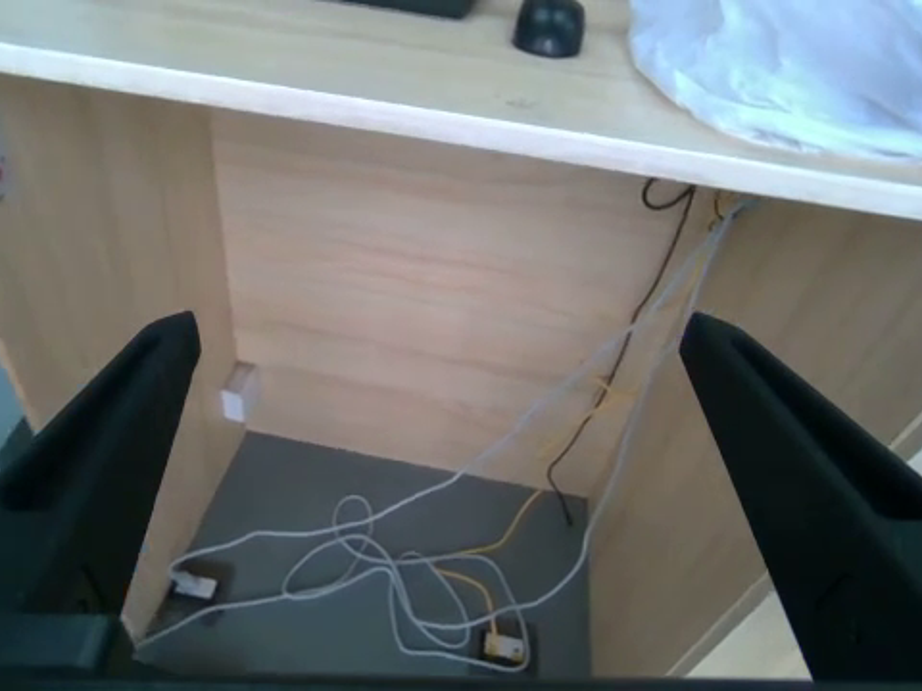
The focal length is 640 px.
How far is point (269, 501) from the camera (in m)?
1.244
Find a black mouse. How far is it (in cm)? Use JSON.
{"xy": [559, 29], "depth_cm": 44.3}
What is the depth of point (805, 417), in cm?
10.1
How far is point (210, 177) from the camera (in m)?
0.922
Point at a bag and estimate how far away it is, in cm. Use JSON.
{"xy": [853, 77], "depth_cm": 34.8}
